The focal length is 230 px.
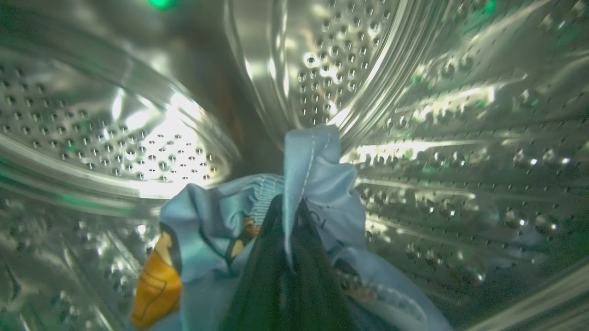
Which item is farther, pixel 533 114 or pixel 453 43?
pixel 453 43

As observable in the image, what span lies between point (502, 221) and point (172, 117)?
0.313 meters

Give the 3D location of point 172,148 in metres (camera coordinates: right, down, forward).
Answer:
(-0.148, -0.014, 0.278)

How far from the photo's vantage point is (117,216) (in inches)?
10.75

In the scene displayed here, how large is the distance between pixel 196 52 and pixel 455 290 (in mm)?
291

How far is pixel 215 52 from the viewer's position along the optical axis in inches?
8.17

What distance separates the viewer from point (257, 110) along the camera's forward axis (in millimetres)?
262

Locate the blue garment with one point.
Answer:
(318,184)

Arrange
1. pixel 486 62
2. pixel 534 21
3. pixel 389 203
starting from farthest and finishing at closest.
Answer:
pixel 389 203
pixel 486 62
pixel 534 21

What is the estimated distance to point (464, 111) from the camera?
0.196 meters

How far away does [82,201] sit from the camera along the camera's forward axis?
26.4 cm

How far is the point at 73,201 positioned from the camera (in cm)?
25.9

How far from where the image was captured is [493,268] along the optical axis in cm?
15.5

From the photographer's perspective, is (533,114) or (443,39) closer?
(533,114)

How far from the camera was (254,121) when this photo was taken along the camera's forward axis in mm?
271

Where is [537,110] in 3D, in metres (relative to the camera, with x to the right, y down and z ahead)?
(0.171, -0.035, 0.149)

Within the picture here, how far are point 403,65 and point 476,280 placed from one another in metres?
0.217

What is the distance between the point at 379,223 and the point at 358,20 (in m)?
0.211
